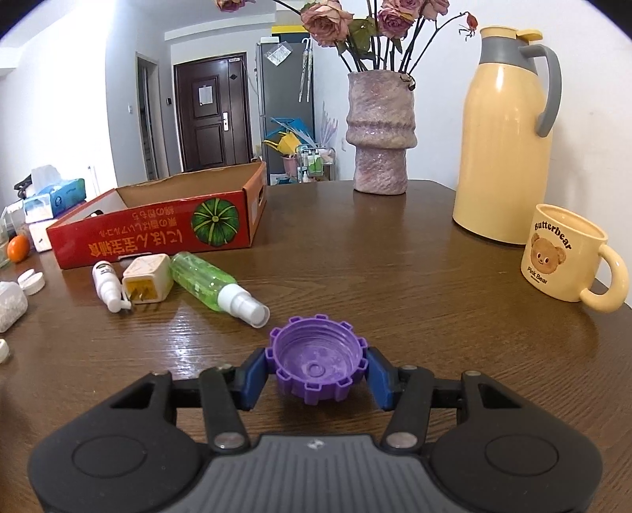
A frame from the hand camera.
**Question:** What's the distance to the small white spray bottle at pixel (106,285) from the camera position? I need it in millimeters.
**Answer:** 237mm

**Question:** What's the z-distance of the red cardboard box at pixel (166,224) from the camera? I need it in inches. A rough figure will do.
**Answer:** 12in

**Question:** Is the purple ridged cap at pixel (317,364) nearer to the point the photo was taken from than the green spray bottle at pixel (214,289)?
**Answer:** Yes

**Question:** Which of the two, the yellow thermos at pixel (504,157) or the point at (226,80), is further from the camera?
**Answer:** The point at (226,80)

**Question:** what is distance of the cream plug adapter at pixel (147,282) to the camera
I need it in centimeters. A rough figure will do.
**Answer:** 24cm

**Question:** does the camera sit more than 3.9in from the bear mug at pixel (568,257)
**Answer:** Yes

